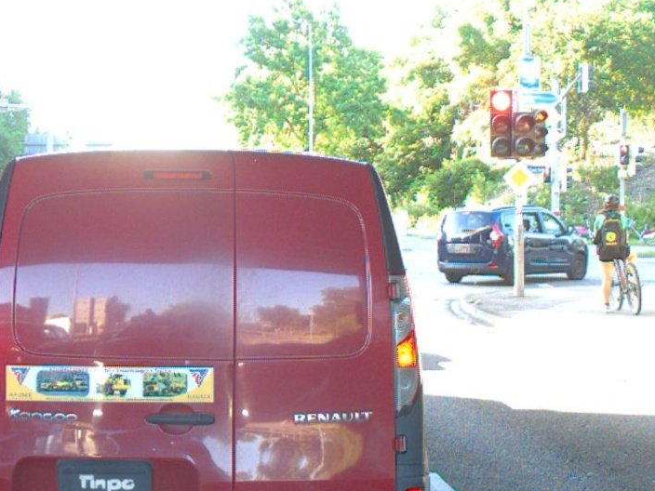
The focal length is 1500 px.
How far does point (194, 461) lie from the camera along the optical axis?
16.6 feet

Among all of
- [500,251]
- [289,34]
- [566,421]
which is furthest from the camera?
[289,34]

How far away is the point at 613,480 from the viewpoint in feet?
30.4

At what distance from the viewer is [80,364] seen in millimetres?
5018

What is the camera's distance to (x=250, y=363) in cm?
507

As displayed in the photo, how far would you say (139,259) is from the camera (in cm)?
500

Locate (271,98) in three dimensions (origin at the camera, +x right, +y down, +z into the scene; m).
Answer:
(-2.72, -6.77, 72.30)

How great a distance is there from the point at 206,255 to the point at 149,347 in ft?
1.16

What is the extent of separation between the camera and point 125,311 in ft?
16.4

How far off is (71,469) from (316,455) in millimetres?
833

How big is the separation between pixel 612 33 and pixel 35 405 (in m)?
67.6

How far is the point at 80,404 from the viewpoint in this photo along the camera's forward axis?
5.02m

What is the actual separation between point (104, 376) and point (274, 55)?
6879cm

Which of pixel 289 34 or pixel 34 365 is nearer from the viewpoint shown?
pixel 34 365

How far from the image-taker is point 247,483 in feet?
16.6

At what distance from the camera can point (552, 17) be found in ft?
240

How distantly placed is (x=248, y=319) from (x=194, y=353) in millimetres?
215

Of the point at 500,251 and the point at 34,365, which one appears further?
the point at 500,251

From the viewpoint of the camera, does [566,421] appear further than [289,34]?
No

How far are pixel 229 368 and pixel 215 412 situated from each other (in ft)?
0.50

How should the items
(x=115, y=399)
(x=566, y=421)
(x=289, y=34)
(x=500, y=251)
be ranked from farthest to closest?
(x=289, y=34), (x=500, y=251), (x=566, y=421), (x=115, y=399)

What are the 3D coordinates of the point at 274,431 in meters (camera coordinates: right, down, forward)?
(-0.18, 0.60, 5.07)

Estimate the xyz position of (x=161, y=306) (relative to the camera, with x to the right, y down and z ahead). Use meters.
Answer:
(-0.56, 0.20, 5.01)
